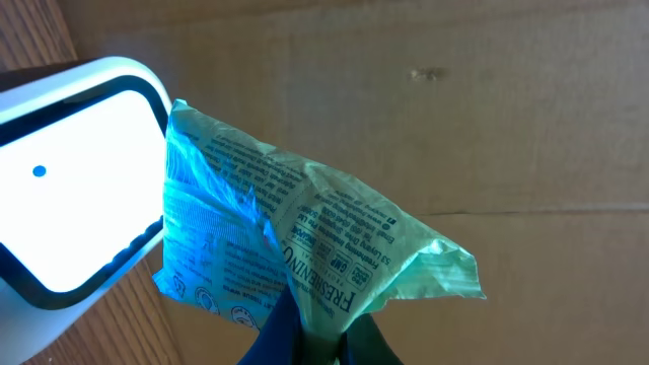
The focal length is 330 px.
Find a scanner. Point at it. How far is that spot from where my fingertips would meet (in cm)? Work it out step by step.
Where the fingertips would meet: pixel (320, 301), depth ~ 9.5 cm
Scanner: pixel (71, 193), depth ~ 12.4 cm
Ahead = object depth - fingertip depth = 12.4 - 9.5 = 2.9 cm
Right of the fingertips ~ -9.5 cm
Down from the fingertips ~ -3.0 cm
Straight-line distance = sqrt(ahead**2 + right**2 + down**2) = sqrt(2.9**2 + (-9.5)**2 + (-3.0)**2) = 10.4 cm
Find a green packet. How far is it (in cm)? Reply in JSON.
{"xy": [305, 254], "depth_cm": 7.9}
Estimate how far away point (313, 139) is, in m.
0.229
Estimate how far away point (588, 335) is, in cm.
25.5
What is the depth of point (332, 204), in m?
0.085
